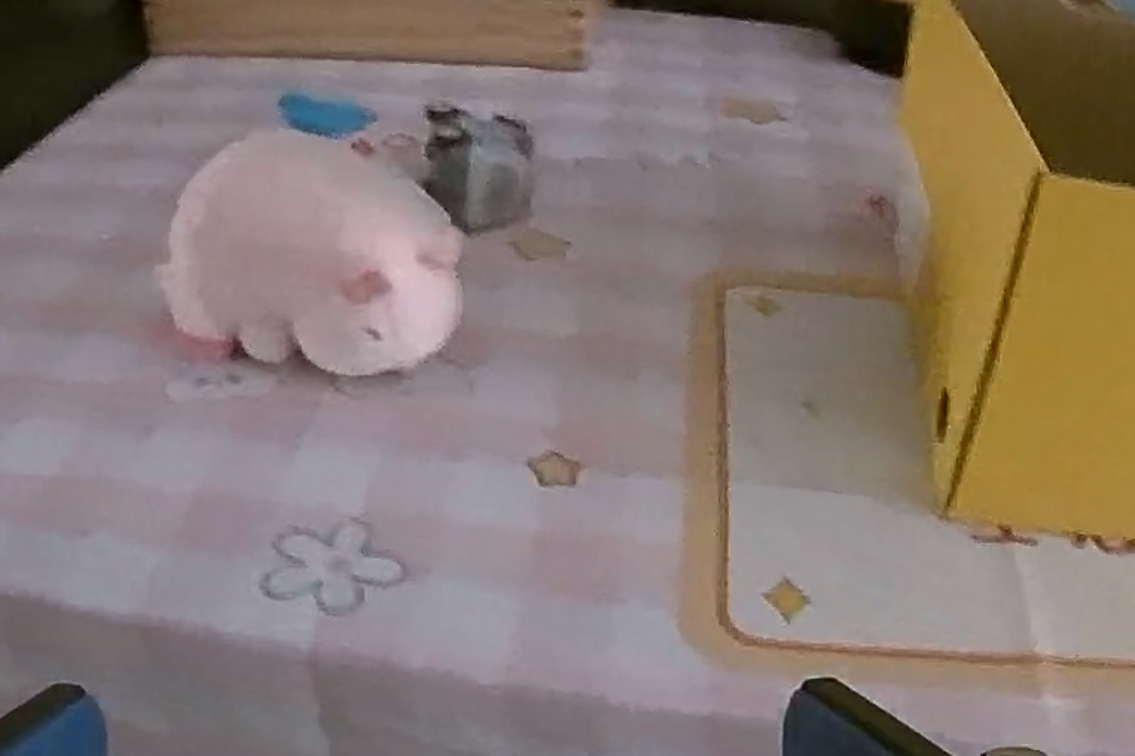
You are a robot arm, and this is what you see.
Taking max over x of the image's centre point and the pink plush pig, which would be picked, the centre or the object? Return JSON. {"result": "the centre"}
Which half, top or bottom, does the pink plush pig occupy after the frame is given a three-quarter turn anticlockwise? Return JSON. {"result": "top"}
